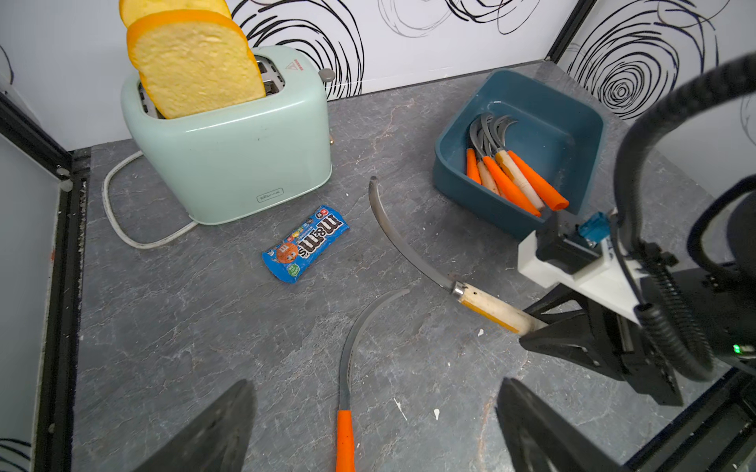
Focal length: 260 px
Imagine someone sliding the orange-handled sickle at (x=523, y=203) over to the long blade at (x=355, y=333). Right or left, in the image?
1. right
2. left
2

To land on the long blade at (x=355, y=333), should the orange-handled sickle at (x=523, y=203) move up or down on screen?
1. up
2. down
2

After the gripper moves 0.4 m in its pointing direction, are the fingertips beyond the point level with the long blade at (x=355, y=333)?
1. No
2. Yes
2

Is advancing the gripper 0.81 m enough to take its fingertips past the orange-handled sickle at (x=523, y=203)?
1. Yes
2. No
1

